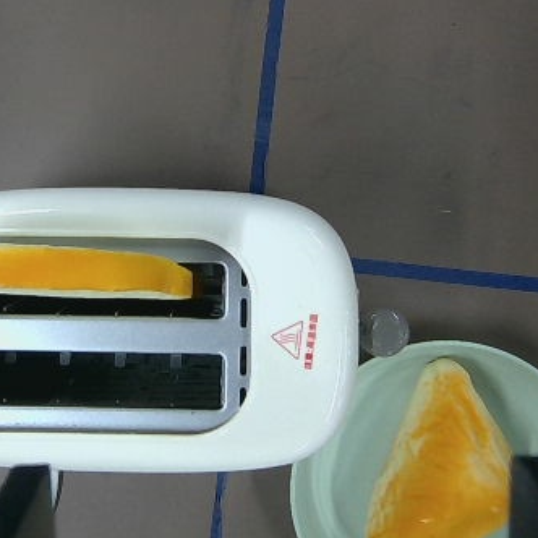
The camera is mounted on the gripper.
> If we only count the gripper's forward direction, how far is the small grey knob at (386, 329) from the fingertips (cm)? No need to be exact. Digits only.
20
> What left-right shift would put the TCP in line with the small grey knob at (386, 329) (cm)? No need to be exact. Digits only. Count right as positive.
+7
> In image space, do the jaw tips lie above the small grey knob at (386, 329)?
no
